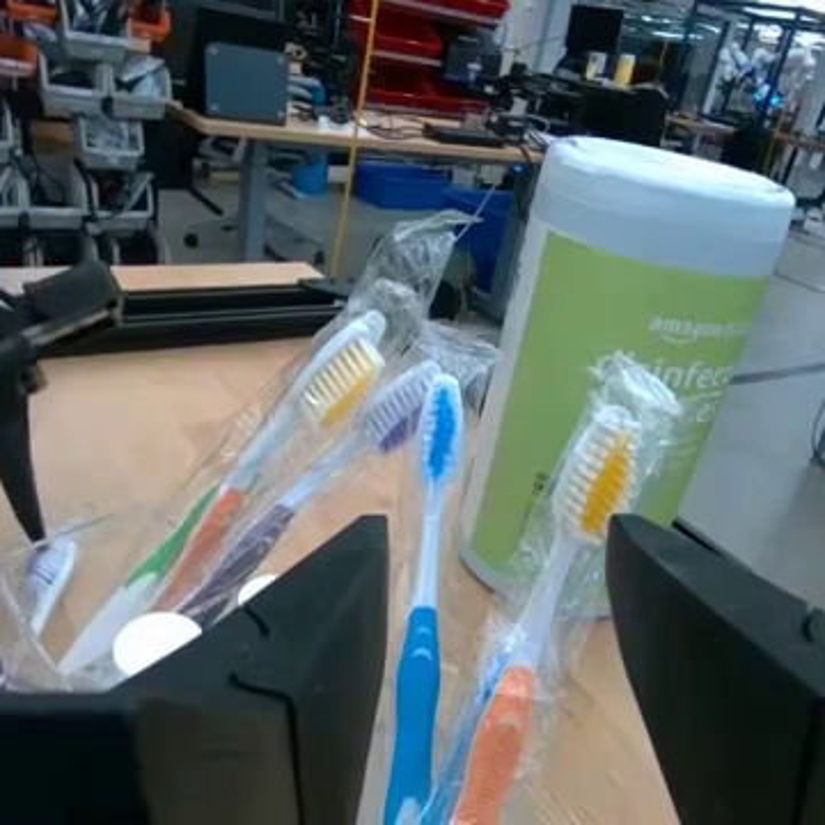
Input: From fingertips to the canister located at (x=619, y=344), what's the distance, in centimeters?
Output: 20.7cm away.
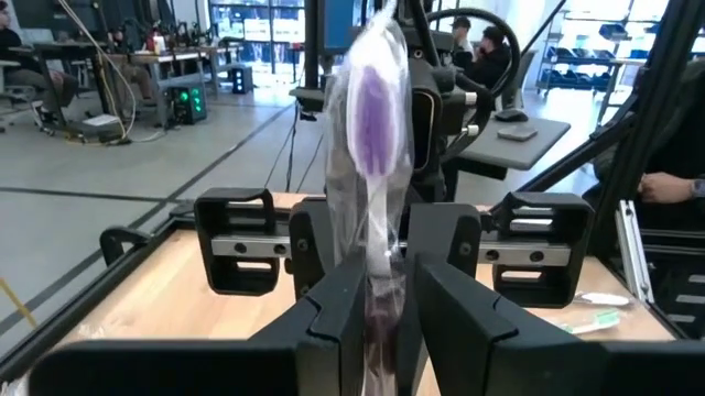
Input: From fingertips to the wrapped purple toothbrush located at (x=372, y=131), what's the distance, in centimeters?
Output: 4.1cm away.
